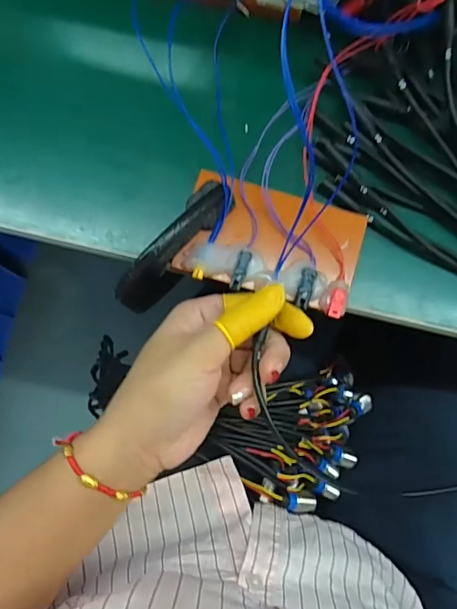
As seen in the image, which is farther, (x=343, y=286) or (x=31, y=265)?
(x=31, y=265)

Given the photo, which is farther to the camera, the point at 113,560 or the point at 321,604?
the point at 113,560

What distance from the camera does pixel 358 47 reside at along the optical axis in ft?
1.057

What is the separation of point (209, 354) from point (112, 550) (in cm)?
20.9

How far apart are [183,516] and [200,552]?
1.74 inches

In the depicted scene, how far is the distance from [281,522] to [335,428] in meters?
0.118

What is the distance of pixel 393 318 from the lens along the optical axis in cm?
33.1

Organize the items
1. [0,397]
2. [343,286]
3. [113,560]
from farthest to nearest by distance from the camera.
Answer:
1. [0,397]
2. [113,560]
3. [343,286]

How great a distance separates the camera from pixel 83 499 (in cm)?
28.0

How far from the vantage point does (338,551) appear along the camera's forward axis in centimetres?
38.4

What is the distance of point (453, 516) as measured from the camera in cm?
42.7

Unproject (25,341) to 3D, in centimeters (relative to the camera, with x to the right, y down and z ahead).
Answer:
(-44.1, 8.0, 103.2)

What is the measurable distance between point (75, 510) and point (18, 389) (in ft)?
2.755

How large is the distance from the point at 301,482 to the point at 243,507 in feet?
0.234

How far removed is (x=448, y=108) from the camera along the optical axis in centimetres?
32.5

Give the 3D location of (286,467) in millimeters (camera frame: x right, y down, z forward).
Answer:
(52, 147, 427)

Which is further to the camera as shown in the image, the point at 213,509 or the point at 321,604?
the point at 213,509

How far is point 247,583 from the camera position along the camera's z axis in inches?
12.58

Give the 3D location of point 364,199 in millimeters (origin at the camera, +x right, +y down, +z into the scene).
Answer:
(94, -72, 328)

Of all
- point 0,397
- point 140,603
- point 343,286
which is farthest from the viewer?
point 0,397

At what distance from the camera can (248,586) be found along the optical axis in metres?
0.318

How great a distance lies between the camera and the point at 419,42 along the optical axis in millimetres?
348

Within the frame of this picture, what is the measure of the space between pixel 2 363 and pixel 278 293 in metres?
0.873
